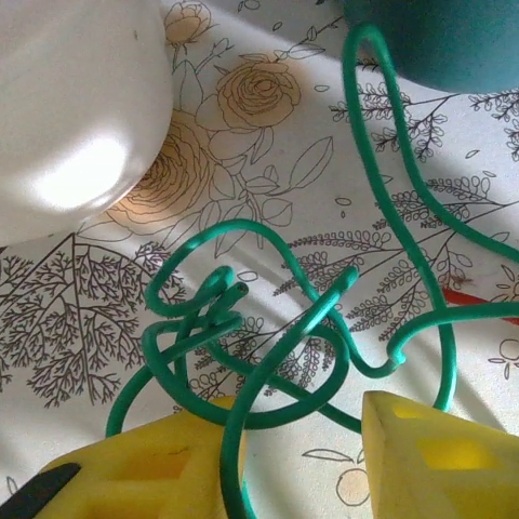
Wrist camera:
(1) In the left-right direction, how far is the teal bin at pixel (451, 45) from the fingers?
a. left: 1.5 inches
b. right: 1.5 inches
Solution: b
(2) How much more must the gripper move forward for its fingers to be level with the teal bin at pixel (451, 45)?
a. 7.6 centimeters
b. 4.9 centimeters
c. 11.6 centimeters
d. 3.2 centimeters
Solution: b
